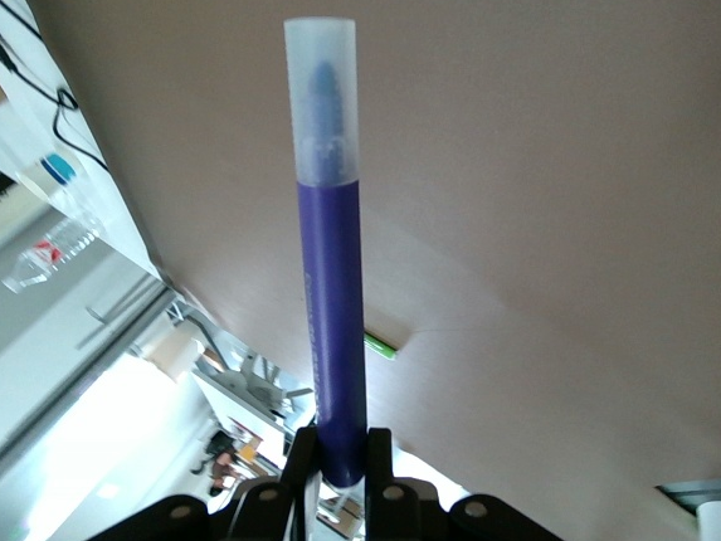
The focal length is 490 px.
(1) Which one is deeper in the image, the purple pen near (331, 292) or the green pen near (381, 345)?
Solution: the green pen
